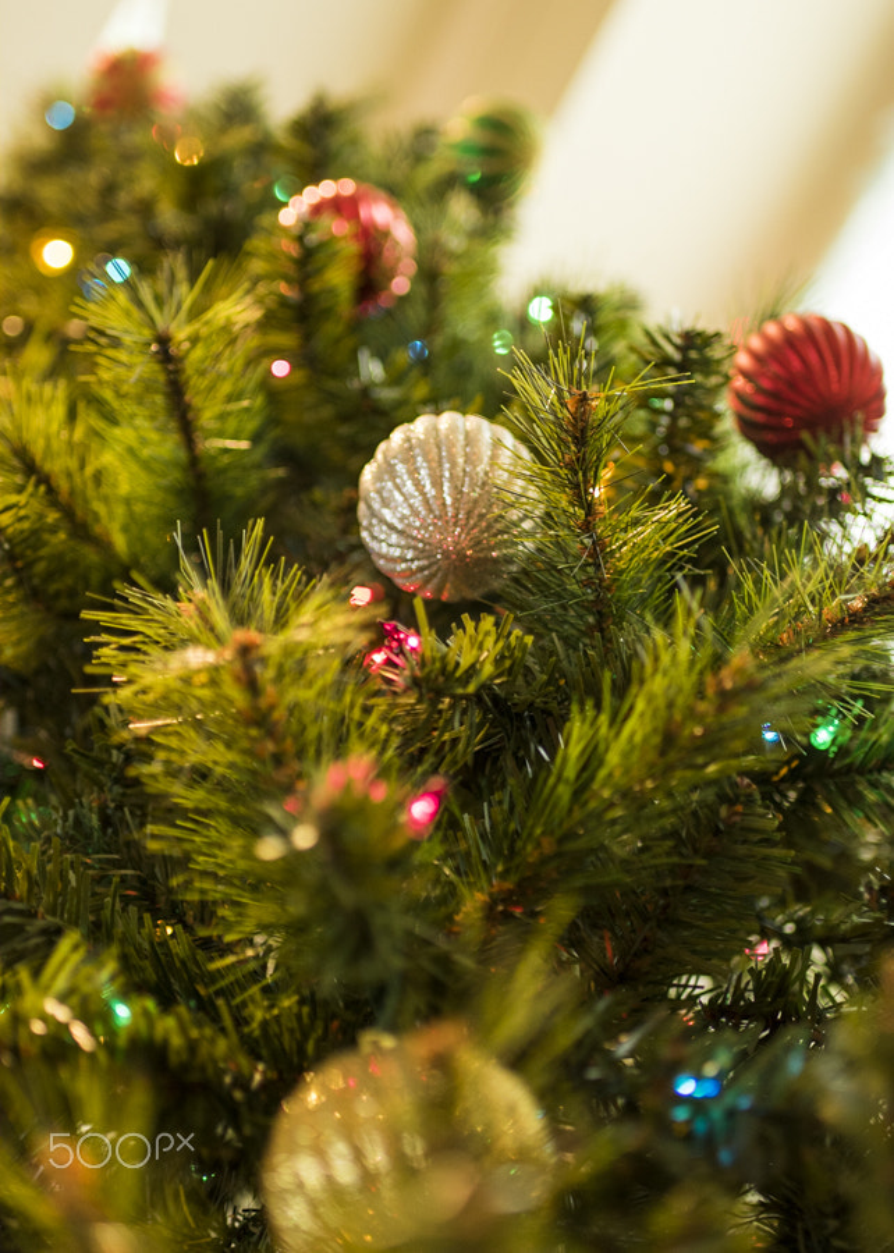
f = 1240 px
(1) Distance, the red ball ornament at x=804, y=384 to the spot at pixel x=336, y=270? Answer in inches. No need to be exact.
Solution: roughly 8 inches
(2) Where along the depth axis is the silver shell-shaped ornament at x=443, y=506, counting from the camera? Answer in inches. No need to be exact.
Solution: About 16 inches.
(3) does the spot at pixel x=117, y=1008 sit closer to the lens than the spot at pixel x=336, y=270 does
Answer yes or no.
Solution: yes
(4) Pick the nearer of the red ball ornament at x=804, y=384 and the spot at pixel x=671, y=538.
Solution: The closer one is the spot at pixel x=671, y=538.
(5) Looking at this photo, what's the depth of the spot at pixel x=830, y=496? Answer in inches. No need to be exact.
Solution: Around 18 inches.
